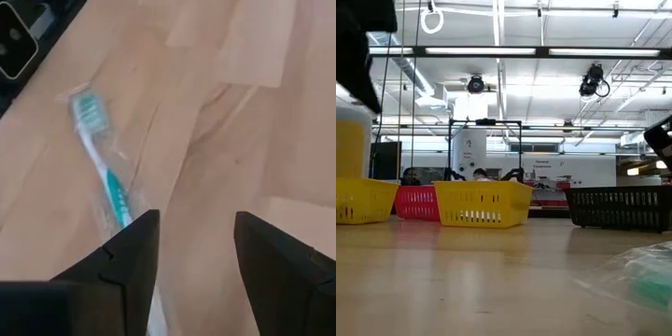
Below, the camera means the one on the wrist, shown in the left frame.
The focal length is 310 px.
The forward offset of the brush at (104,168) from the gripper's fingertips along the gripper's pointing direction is 79 millimetres.
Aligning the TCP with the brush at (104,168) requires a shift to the left.
